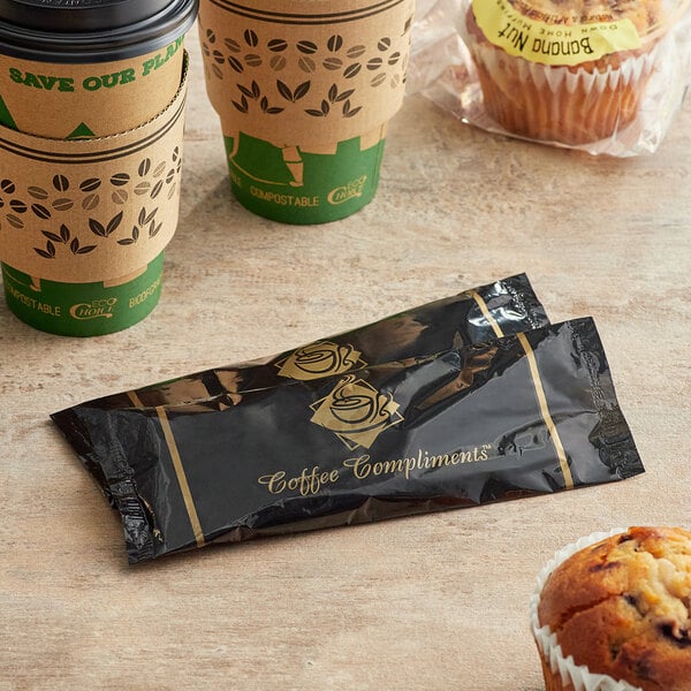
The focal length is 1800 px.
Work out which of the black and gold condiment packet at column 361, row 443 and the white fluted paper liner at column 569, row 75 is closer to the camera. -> The black and gold condiment packet
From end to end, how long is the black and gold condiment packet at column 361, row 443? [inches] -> 7 inches
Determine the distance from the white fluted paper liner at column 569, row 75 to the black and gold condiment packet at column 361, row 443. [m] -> 0.21 meters
